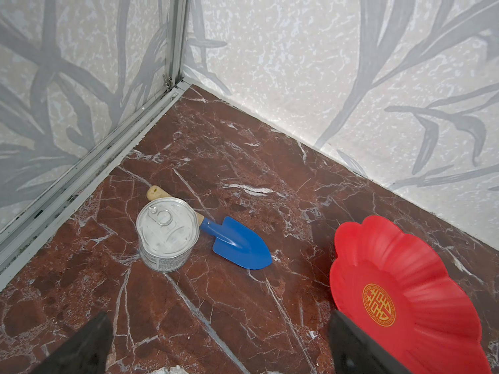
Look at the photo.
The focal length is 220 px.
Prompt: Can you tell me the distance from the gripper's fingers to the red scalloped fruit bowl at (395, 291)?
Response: roughly 431 mm

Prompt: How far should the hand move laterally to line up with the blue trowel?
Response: right 34 mm

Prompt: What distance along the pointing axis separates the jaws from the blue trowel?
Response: roughly 216 mm

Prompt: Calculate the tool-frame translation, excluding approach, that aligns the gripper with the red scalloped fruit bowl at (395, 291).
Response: right 307 mm; down 219 mm

